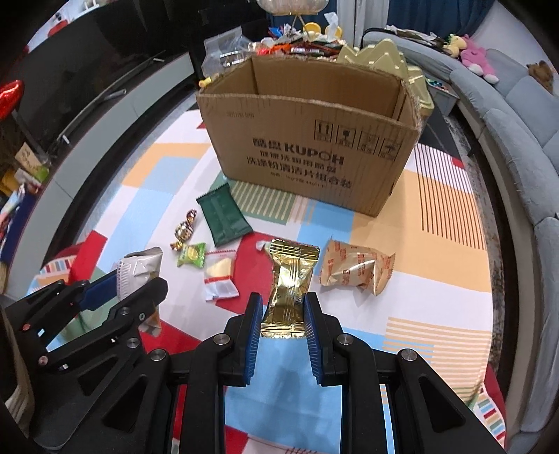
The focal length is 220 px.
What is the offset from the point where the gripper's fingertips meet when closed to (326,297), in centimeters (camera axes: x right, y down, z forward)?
(4.8, 2.8, 10.6)

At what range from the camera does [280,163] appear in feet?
0.811

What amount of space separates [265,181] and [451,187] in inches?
13.14

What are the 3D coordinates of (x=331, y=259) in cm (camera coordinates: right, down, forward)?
(5.4, 2.1, 23.5)

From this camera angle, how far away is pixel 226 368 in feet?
0.214

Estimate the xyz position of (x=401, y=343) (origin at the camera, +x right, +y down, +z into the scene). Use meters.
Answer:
(0.137, 0.119, 0.202)

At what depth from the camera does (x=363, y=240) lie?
0.860 ft

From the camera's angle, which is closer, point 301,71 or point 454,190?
point 301,71

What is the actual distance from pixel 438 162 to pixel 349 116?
0.304 metres

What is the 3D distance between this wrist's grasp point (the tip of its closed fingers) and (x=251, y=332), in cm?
4.7

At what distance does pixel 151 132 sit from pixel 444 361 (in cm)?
175.3

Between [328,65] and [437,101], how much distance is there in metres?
1.535

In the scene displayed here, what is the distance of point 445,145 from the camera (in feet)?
1.147

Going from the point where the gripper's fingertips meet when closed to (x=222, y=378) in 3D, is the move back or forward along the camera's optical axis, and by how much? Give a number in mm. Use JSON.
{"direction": "back", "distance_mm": 66}

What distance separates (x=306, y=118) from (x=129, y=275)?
19.4 centimetres

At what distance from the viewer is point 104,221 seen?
1.029ft

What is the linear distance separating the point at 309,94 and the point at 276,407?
422 millimetres

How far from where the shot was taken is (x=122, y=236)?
294 mm

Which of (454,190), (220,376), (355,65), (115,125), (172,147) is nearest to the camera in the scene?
(220,376)

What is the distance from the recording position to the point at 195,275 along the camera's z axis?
25.7 cm

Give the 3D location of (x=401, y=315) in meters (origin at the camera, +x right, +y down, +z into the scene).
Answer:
(0.140, 0.089, 0.216)

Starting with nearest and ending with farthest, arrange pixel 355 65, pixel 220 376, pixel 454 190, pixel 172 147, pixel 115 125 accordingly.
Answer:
pixel 220 376 → pixel 355 65 → pixel 454 190 → pixel 172 147 → pixel 115 125

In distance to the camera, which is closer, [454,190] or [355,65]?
[355,65]

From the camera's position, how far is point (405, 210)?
0.279m

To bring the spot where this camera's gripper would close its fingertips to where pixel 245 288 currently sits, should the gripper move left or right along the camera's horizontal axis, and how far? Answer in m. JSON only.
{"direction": "left", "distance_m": 0.045}

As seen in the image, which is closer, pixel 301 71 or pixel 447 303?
pixel 447 303

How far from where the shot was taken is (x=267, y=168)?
26.5 cm
